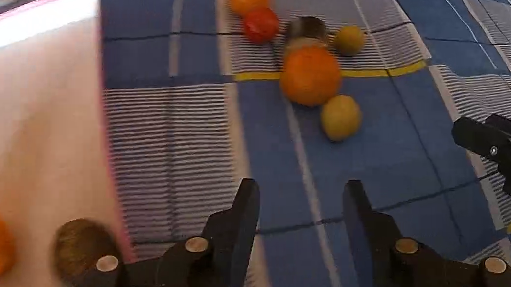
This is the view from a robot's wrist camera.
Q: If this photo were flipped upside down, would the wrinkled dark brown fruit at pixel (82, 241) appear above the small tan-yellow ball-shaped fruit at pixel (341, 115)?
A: yes
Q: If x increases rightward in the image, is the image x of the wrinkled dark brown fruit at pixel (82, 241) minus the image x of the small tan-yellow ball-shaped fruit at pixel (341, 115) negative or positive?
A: negative
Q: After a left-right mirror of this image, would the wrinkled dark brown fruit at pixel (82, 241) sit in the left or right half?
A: right
